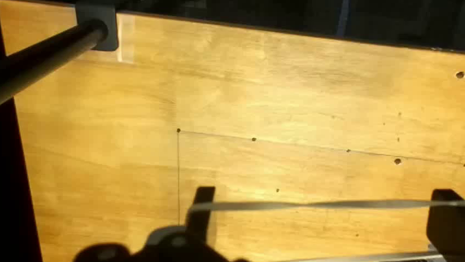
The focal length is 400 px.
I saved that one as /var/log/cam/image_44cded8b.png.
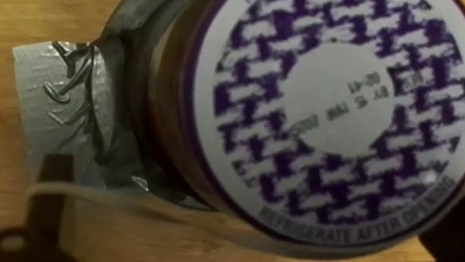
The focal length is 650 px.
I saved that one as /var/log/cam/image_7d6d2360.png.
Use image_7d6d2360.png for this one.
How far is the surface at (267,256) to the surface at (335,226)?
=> approx 14.9 cm
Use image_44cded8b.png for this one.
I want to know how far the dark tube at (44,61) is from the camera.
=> About 34.7 cm from the camera.
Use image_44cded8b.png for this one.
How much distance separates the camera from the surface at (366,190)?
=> Close to 55.6 cm.
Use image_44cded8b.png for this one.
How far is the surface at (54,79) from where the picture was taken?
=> Around 53.5 cm.
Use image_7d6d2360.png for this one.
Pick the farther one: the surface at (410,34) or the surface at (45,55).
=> The surface at (45,55) is further.
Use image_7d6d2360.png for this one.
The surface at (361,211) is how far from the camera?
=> The depth is 14.5 cm.
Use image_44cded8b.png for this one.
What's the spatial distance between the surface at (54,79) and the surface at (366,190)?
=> They're about 44.8 cm apart.
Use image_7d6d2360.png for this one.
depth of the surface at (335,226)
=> 14.3 cm from the camera.
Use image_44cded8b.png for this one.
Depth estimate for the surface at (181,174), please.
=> It's about 57.7 cm away.
